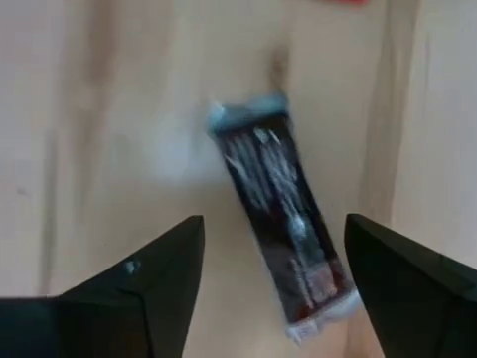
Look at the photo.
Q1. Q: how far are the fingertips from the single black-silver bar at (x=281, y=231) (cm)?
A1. 0.5 centimetres

